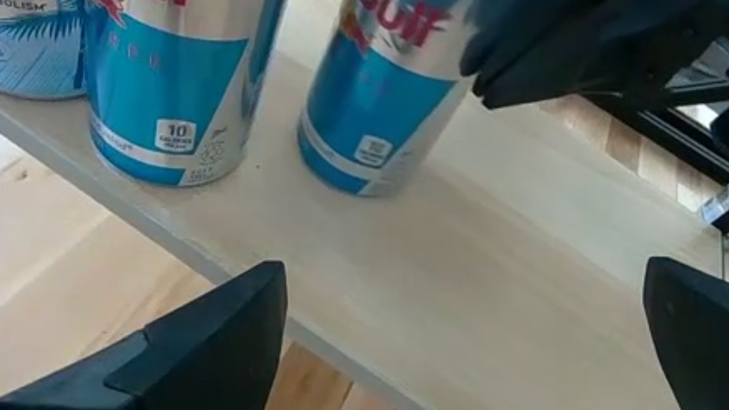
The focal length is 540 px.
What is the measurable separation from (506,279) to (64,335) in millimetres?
230

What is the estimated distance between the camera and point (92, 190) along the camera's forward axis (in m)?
0.190

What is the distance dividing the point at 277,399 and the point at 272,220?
151 millimetres

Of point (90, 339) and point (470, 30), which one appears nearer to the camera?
point (470, 30)

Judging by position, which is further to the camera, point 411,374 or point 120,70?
point 411,374

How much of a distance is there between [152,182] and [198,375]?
126mm

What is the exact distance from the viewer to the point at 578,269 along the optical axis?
0.237 metres

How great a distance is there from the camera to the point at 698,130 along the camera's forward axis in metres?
0.645

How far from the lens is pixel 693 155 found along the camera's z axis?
2.039 ft

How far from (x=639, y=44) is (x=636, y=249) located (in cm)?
12.2

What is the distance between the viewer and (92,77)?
0.554 ft

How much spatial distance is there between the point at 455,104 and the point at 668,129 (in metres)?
0.555

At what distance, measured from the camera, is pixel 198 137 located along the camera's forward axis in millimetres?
174

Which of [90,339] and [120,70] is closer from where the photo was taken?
[120,70]

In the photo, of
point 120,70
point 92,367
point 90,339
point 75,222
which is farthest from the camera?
point 75,222

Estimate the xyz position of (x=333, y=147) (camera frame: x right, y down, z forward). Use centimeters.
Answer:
(-1.1, -2.2, 20.5)

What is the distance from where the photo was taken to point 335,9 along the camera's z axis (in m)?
0.293

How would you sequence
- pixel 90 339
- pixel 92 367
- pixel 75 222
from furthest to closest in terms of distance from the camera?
pixel 75 222
pixel 90 339
pixel 92 367

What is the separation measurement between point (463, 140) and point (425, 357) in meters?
0.119

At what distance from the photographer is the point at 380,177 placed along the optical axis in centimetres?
21.2

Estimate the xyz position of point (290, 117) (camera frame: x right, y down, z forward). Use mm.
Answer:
(-31, -37, 232)

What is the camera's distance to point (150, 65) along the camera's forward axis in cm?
15.1

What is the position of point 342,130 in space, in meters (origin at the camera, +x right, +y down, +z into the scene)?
(-0.008, -0.027, 0.199)
